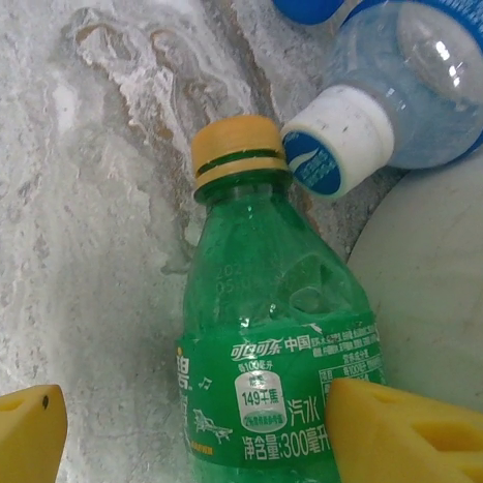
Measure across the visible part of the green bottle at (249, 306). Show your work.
Real size ≈ 4.9 cm
Edges: (184, 306), (368, 306)
Size in the image = 368 - 184 = 184 px
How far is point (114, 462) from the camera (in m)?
0.14
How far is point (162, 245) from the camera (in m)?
0.15
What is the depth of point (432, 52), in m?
0.11
